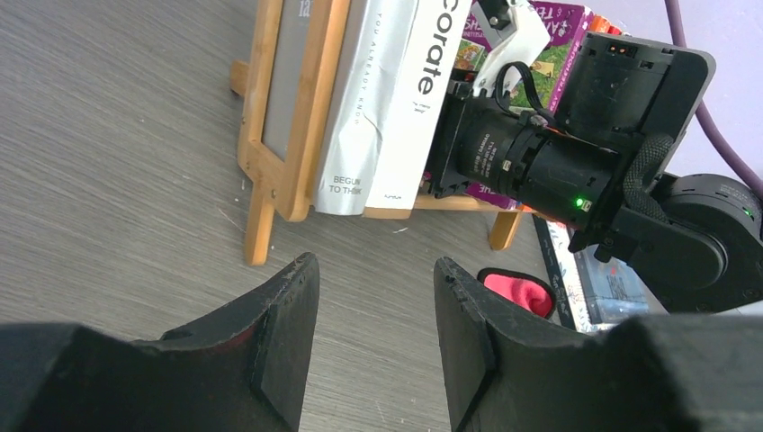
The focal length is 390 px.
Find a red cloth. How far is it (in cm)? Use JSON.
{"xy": [517, 290], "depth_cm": 52.6}
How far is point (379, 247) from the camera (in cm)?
43.8
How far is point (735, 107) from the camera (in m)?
0.632
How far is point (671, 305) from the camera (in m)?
0.229
